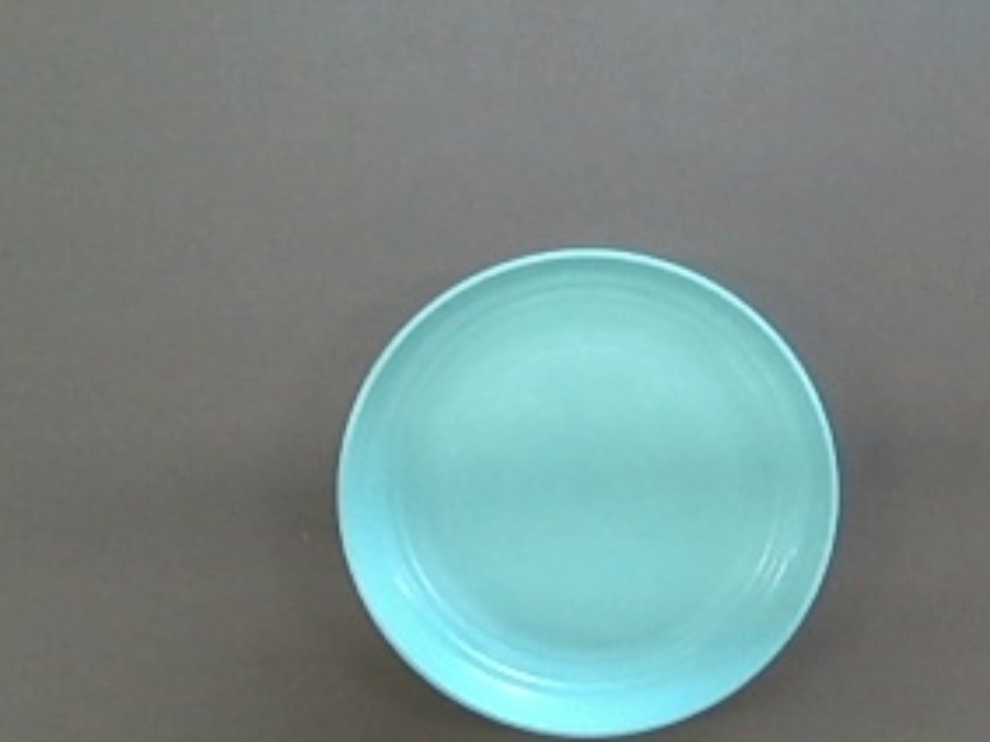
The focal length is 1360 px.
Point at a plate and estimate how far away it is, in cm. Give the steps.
Position in the image: (589, 453)
Endpoints: (341, 493), (837, 493)
Size in pixels = 837 - 341 = 496 px
True size ≈ 19.6 cm
Distance from the camera = focal length · true size / size in pixels = 1360 · 19.6 / 496 = 53.7 cm
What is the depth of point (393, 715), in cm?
57.5
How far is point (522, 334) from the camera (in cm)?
54.1
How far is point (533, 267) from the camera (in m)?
0.522
